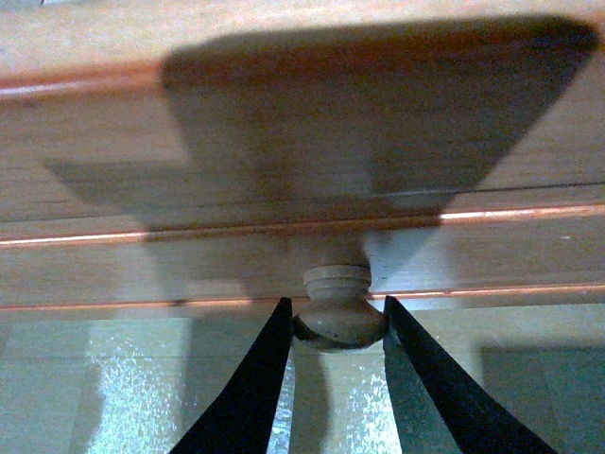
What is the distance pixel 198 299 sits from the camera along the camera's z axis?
13.4 centimetres

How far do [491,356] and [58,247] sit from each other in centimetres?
44.4

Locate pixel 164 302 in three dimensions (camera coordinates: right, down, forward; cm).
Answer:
(-5.1, 2.6, 14.0)

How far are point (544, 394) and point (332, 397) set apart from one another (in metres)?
0.22

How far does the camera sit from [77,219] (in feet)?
0.25

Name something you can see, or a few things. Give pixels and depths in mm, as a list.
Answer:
- round wooden drawer knob (337, 307): 87 mm

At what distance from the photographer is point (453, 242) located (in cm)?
8.4

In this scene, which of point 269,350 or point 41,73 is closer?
point 41,73

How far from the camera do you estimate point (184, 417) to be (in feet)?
1.45

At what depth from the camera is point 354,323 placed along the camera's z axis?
8.7 cm

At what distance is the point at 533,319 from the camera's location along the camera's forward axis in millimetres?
423

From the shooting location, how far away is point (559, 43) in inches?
1.94

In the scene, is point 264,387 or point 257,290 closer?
point 264,387

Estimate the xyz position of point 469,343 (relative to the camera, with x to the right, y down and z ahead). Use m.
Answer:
(0.189, 0.126, 0.424)

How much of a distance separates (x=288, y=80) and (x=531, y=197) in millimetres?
48

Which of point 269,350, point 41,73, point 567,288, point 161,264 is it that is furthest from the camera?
point 567,288

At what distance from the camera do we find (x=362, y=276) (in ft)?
0.30

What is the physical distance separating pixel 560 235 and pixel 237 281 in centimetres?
8.0
